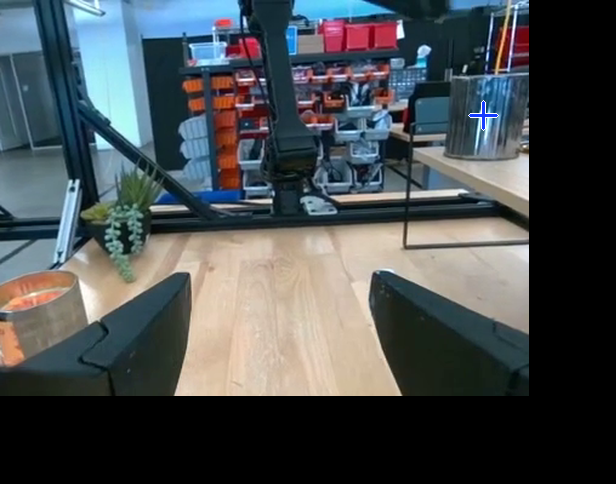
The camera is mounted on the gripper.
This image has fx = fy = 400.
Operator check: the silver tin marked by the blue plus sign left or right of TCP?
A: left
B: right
B
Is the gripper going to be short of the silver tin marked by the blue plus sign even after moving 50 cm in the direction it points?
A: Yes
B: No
B
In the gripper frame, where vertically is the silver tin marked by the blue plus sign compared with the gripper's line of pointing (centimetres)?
Up 1.4 cm
